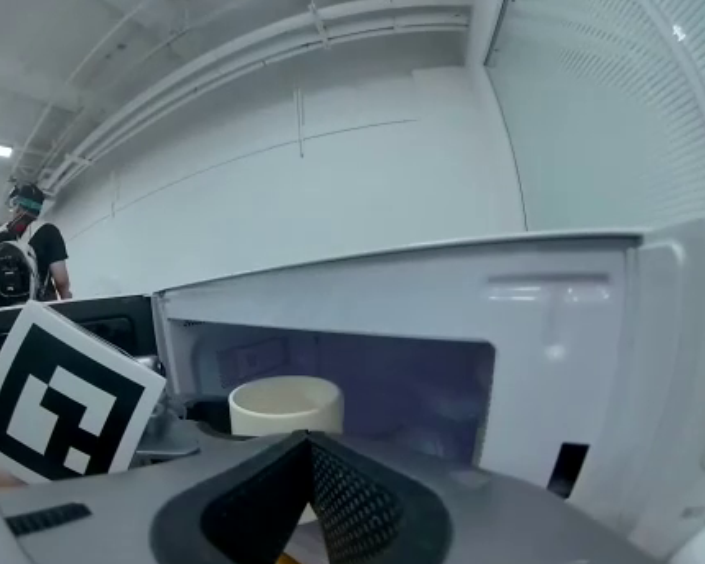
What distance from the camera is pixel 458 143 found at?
167.0 centimetres

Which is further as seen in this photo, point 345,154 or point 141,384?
point 345,154

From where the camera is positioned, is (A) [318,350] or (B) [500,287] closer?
(B) [500,287]

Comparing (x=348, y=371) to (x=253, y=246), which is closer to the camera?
(x=348, y=371)

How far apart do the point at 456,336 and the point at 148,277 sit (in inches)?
114.49

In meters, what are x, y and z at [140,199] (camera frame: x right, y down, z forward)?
(-2.273, -1.010, 2.104)

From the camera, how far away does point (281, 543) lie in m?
0.06

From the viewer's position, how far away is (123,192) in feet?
7.07

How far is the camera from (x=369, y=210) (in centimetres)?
178.7

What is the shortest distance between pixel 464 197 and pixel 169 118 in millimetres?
2992

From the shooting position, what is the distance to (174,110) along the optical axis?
1.77m

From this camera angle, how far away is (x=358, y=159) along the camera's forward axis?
1817 mm

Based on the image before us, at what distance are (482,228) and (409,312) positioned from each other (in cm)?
177.8

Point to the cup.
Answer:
(286,405)

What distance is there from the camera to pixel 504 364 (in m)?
0.08

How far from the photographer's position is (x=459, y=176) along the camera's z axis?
1663 mm

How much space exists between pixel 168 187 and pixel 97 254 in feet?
5.05

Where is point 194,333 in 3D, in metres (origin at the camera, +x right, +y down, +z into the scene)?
(-0.181, 0.056, 0.243)
